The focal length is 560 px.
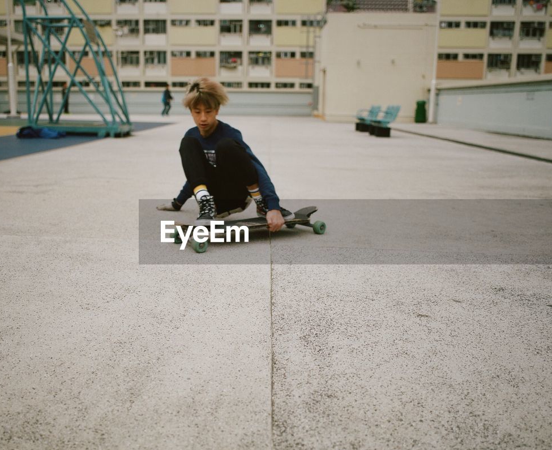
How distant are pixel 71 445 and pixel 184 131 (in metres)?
18.8

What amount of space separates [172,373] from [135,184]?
5030mm

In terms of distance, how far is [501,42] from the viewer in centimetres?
4705

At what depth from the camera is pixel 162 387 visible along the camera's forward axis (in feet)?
6.50

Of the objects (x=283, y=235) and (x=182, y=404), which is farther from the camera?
(x=283, y=235)

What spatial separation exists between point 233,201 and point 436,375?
2583 mm

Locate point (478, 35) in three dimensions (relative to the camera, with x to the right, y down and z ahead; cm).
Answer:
(1637, -1531, 4671)

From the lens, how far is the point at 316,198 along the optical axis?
20.3 ft

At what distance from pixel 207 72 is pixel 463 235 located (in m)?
44.7

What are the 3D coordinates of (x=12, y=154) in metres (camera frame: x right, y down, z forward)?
(-4.74, -1.26, 9.91)

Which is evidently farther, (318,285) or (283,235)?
(283,235)

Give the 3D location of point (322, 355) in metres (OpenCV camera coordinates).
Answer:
(0.19, 0.53, 2.29)

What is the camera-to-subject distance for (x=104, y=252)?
150 inches

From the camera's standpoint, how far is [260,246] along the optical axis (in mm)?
4111

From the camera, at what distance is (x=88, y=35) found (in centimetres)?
1404

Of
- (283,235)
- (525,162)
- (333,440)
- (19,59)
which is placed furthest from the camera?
(19,59)

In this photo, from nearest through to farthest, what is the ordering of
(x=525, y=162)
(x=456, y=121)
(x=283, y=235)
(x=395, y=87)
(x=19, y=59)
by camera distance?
(x=283, y=235) → (x=525, y=162) → (x=456, y=121) → (x=395, y=87) → (x=19, y=59)

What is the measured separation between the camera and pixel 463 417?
73.1 inches

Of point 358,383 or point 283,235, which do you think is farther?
point 283,235

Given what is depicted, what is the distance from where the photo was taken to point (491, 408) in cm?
192

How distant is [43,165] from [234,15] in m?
41.5

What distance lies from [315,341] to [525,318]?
109 cm

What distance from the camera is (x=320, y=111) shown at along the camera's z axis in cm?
3700
